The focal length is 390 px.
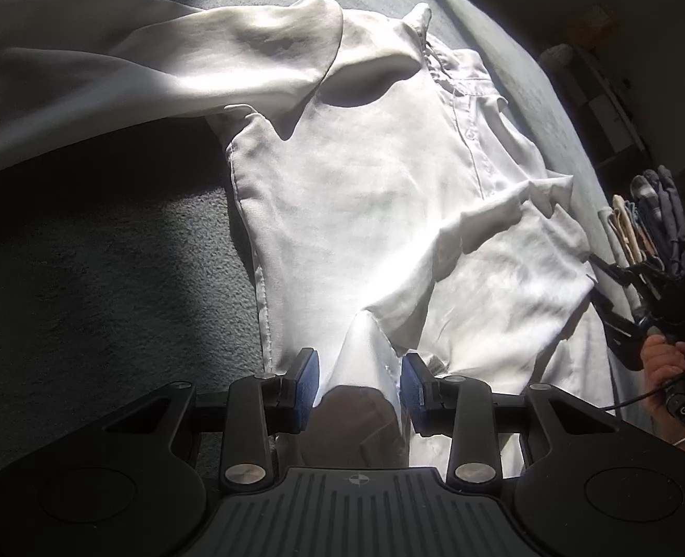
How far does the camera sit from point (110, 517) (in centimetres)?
4.5

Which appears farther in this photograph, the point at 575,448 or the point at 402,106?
the point at 402,106

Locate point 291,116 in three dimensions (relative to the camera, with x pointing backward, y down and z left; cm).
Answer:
(-19.9, -8.8, 2.9)

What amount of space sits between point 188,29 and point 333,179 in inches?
4.82

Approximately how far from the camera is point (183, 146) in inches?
6.41

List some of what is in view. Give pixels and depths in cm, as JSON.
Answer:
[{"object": "grey blanket", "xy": [73, 266], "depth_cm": 11.7}, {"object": "white shirt", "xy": [385, 198], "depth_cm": 22.9}]

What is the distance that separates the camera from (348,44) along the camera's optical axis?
242mm

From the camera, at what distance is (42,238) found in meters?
0.11

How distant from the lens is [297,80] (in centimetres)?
19.8

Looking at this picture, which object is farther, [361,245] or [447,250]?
[447,250]

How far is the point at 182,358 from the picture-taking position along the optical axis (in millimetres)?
134

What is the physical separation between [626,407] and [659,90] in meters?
1.76

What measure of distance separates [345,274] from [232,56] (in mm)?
141

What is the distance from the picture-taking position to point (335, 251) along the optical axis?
19.3 cm

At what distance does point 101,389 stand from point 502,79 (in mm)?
679

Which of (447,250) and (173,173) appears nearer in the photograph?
(173,173)

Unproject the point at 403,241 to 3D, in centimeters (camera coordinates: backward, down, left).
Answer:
(-22.4, -2.2, -3.5)

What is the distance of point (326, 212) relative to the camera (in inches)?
7.79
